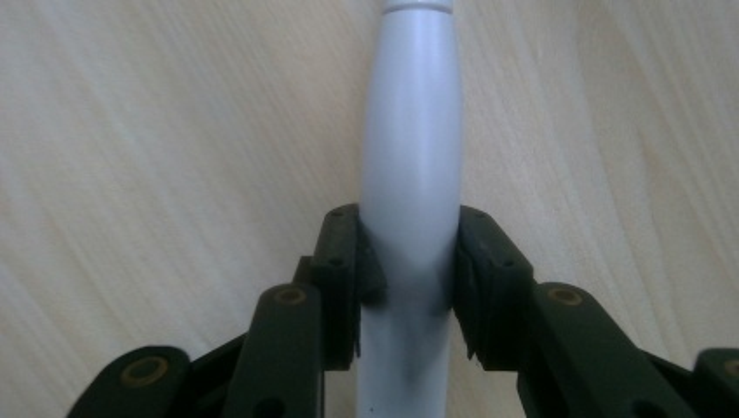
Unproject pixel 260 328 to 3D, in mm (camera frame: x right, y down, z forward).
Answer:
(-17, 19, 61)

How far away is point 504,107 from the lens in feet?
0.40

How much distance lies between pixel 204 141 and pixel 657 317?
17.0 cm

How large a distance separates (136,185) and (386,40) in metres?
0.09

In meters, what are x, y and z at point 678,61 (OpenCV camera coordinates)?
(0.098, -0.047, 0.119)

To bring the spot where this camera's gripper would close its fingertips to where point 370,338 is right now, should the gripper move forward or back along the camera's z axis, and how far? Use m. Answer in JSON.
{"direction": "back", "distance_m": 0.021}

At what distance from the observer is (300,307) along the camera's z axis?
6.6 centimetres

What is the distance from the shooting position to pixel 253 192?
12.5cm

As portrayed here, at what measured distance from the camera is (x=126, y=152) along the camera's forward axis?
122 mm

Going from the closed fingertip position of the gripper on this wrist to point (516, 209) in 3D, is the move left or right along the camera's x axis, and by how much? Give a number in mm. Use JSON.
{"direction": "right", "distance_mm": 41}

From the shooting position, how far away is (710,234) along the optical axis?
130 mm

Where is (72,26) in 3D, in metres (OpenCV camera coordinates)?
(-0.090, -0.055, 0.114)

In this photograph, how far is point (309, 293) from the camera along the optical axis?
7.0cm

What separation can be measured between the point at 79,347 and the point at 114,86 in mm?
93

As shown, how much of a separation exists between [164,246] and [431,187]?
0.313 ft

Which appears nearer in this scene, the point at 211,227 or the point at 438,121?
the point at 438,121

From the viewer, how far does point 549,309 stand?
6.5 cm

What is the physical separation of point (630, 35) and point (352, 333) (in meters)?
0.12

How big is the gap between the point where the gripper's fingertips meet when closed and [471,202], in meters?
0.03

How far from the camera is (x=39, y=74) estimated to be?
0.383 feet

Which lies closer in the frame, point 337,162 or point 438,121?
point 438,121

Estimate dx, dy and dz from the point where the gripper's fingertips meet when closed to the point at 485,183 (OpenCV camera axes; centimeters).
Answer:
(3.0, -1.5, 1.3)

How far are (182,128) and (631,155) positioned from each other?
0.15 metres

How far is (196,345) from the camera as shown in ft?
0.44
